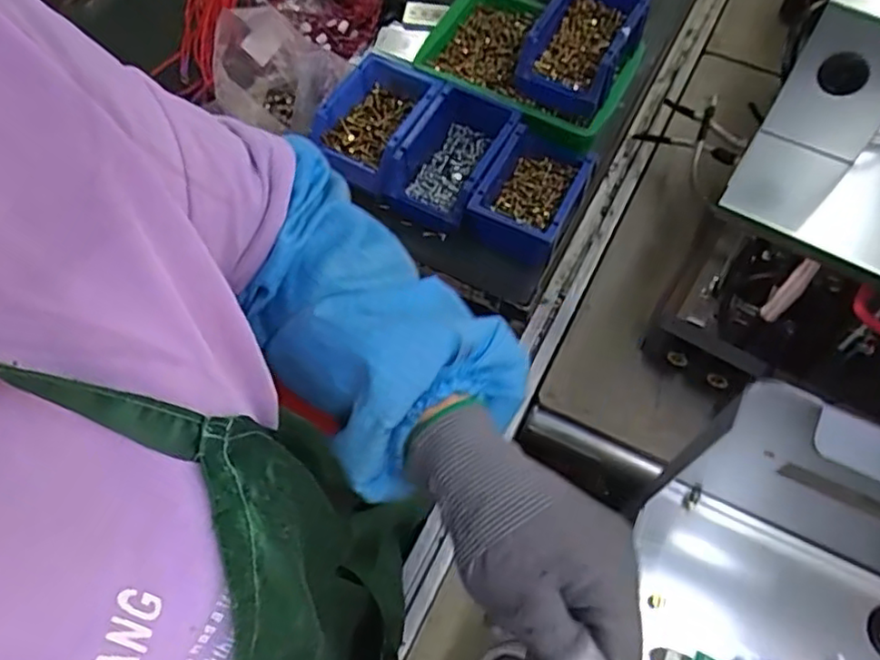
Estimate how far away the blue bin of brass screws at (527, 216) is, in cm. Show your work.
Edge pixels: (553, 143), (497, 252)
Physical size ~ 14.2 cm
Size in pixels = sqrt((553 - 497)**2 + (252 - 143)**2) = 123 px
Focal length ~ 650 px
Depth = focal length * physical size / size in pixels = 650 * 14.2 / 123 = 75.0 cm
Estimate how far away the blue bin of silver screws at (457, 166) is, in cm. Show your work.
Edge pixels: (479, 95), (405, 219)
Physical size ~ 17.2 cm
Size in pixels = sqrt((479 - 405)**2 + (219 - 95)**2) = 144 px
Depth = focal length * physical size / size in pixels = 650 * 17.2 / 144 = 77.6 cm
